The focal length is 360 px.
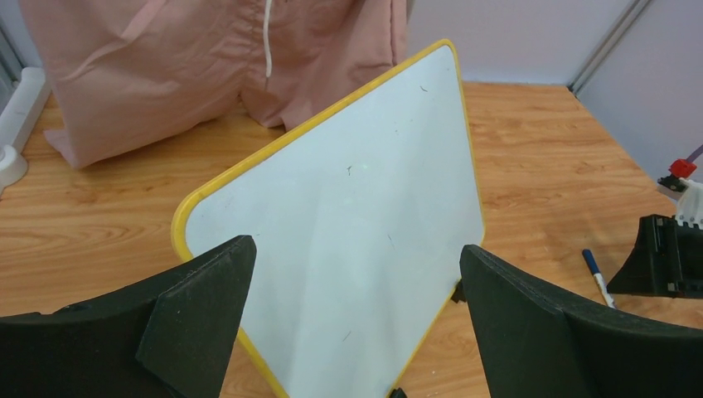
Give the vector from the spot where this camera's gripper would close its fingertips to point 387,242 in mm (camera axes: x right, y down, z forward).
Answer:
(28, 18, 177)

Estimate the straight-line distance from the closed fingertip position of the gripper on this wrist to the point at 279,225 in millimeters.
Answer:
99

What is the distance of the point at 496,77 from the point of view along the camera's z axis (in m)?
0.87

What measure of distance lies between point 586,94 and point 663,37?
0.637ft

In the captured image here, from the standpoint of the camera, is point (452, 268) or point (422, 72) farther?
point (452, 268)

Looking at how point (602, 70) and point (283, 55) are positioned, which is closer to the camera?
point (283, 55)

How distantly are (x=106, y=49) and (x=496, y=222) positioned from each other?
0.54m

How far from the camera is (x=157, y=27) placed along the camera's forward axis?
32.0 cm

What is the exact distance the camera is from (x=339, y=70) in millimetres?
485

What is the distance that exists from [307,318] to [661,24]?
967 millimetres

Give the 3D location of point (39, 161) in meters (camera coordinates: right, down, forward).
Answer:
(-0.420, -0.055, 0.466)

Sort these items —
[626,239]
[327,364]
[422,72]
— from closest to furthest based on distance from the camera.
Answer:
[327,364] → [422,72] → [626,239]

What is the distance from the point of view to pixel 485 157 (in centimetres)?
66.1

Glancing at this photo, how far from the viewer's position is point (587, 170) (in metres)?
0.71

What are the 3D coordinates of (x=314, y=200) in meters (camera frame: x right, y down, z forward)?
(-0.031, -0.002, 0.255)

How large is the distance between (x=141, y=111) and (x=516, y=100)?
749mm

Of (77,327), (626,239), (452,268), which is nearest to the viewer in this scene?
(77,327)

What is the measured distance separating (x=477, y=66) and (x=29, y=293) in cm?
86.8

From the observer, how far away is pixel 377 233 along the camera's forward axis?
0.32m

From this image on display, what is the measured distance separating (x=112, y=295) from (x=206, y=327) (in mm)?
30

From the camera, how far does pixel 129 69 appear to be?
1.105 ft

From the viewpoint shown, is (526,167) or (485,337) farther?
(526,167)

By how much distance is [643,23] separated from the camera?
0.79m

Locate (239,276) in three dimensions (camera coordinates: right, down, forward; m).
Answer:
(-0.044, 0.027, 0.132)

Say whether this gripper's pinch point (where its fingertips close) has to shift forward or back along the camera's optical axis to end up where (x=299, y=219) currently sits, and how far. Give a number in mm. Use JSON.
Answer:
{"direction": "forward", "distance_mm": 98}

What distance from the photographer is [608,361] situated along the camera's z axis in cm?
6.0

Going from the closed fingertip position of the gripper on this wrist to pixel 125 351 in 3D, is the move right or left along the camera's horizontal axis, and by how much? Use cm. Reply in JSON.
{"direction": "left", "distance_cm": 4.4}
